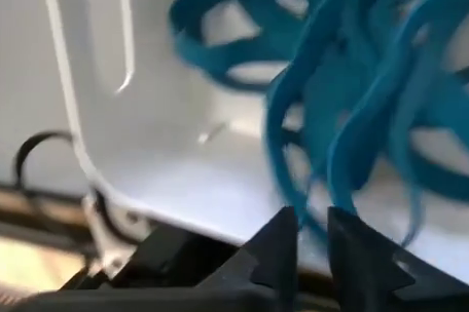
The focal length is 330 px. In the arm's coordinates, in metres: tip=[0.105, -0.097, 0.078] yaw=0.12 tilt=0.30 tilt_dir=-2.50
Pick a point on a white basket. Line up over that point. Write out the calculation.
White basket: at (167, 127)
Where the gripper would land: (340, 129)
Gap right in the picture ≈ -0.108 m
Gap up in the picture ≈ -0.009 m
Picture right, in the arm's axes = (cos(yaw), sin(yaw)) = (cos(0.12), sin(0.12)) = (0.993, 0.120)
Picture up, in the arm's axes = (-sin(yaw), cos(yaw)) = (-0.120, 0.993)
Move = gap right * picture right + gap up * picture up = -0.108 * (0.993, 0.120) + (-0.009) * (-0.120, 0.993) = (-0.106, -0.022) m
Goal = tip + move = (0.105, -0.097) + (-0.106, -0.022) = (-0.001, -0.119) m
Length of the move = sqrt((-0.106)^2 + (-0.022)^2) = 0.108 m
Already lined up (within 0.02 m)? 0.108 >= 0.02, so no
